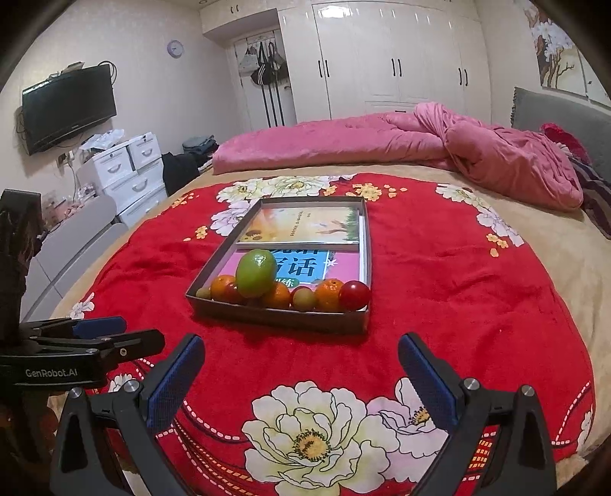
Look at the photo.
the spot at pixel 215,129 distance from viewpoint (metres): 2.43
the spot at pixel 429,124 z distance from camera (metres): 0.73
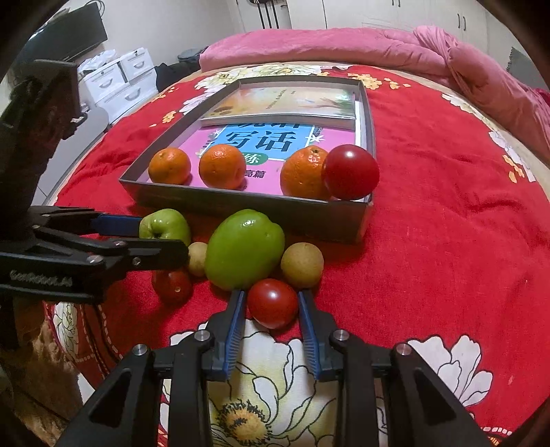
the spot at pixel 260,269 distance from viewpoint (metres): 0.12
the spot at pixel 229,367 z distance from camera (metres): 0.07
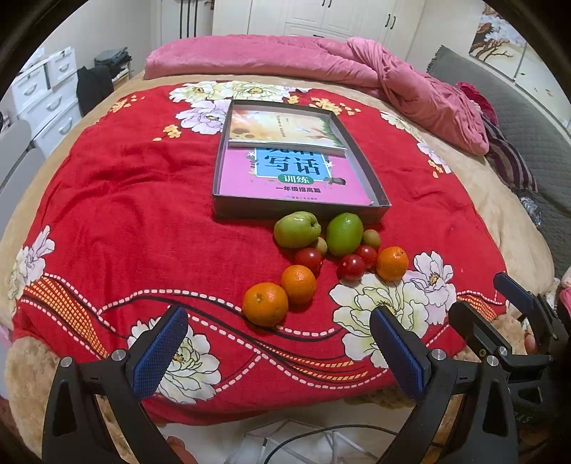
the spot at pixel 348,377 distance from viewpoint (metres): 0.19
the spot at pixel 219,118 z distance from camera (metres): 0.38
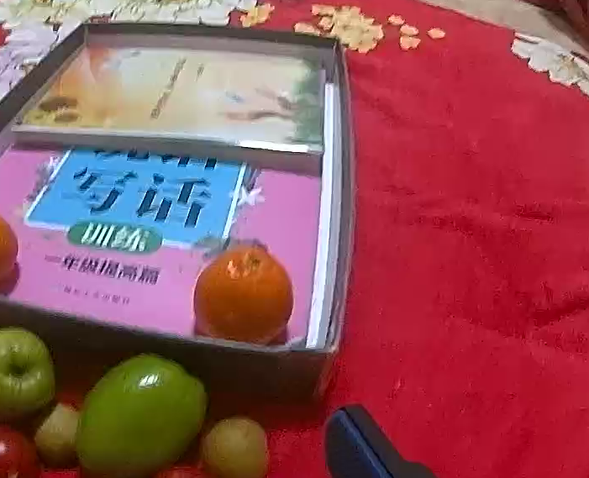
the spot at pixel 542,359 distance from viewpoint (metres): 0.23
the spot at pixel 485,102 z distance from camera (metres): 0.38
